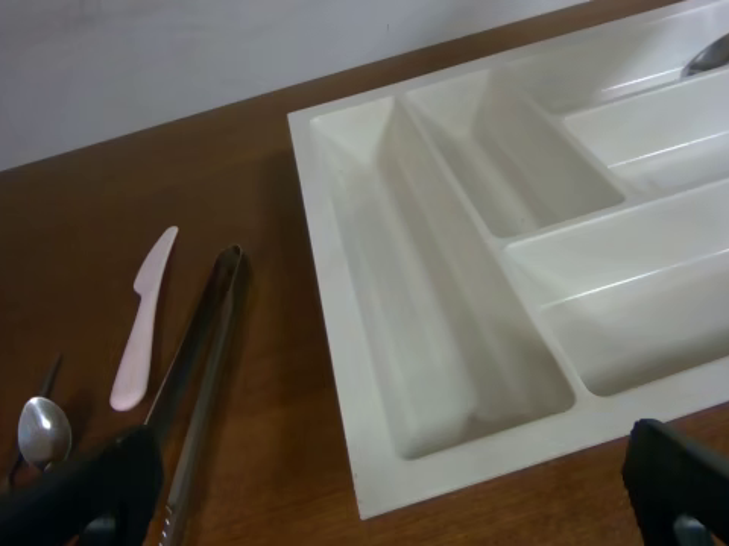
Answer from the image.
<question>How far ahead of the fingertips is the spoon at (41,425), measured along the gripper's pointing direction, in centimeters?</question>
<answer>about 12.7 cm</answer>
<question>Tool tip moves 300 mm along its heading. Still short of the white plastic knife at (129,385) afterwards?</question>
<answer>no</answer>
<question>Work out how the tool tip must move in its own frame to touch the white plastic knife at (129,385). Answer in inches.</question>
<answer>left 6.3 in, down 4.6 in, forward 6.4 in</answer>
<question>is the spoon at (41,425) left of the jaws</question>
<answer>yes</answer>
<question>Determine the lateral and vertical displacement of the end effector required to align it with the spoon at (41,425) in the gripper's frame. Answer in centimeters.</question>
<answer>left 18.9 cm, down 11.5 cm</answer>
